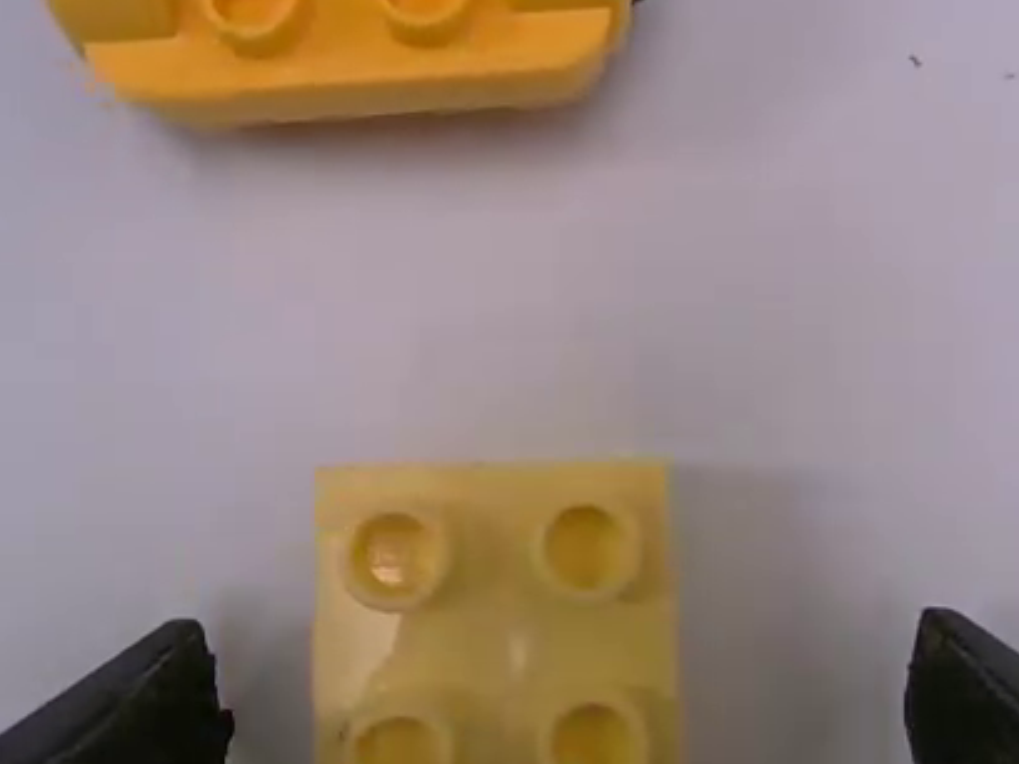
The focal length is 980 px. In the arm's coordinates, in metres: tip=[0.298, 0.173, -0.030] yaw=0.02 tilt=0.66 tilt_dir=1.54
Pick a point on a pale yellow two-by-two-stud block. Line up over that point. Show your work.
Pale yellow two-by-two-stud block: pixel (498, 690)
Going straight down, the gripper lands at: (564, 672)
Error right in the picture ≈ -0.006 m
Error up in the picture ≈ 0.000 m
Picture right, in the arm's axes = (cos(yaw), sin(yaw)) = (cos(0.02), sin(0.02)) = (1.000, 0.020)
Picture up, in the arm's axes = (-sin(yaw), cos(yaw)) = (-0.020, 1.000)
Move = error right × picture right + error up × picture up = -0.006 × (1.000, 0.020) + 0.000 × (-0.020, 1.000) = (-0.006, 0.000) m
New position = tip + move = (0.298, 0.173) + (-0.006, 0.000) = (0.292, 0.173) m
Length of the move = √((-0.006)² + 0.000²) = 0.006 m
Already lined up (within 0.02 m)? 0.006 < 0.02, so yes
